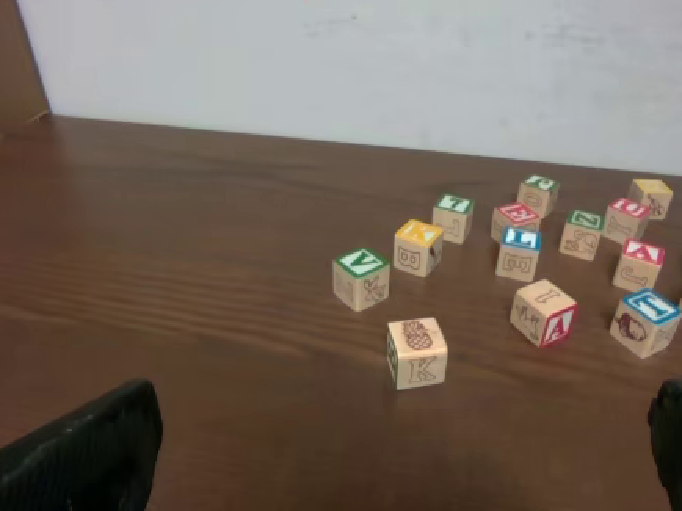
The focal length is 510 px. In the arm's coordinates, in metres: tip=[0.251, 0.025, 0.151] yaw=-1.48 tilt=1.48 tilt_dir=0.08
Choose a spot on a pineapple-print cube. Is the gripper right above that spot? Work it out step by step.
Pineapple-print cube: at (417, 345)
Going straight down, the gripper lands: below the image
Gap right in the image ≈ 0.019 m
Gap up in the image ≈ 0.155 m
Image right, in the arm's axes = (cos(yaw), sin(yaw)) = (cos(-1.48), sin(-1.48)) = (0.091, -0.996)
Image up, in the arm's axes = (-sin(yaw), cos(yaw)) = (0.996, 0.091)
Move = gap right · image right + gap up · image up = 0.019 · (0.091, -0.996) + 0.155 · (0.996, 0.091) = (0.156, -0.005) m
Target = tip + move = (0.251, 0.025) + (0.156, -0.005) = (0.407, 0.020) m
Length of the move = √(0.156² + (-0.005)²) = 0.156 m
Lined up (within 0.02 m)? 0.156 ≥ 0.02, so no
